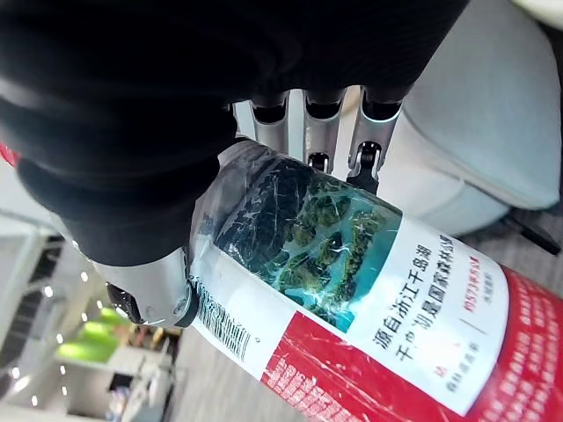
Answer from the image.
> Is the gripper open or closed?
closed around an object
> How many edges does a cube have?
twelve edges
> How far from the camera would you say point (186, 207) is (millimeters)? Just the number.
64
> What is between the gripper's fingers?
bottle
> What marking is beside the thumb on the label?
a black barcode
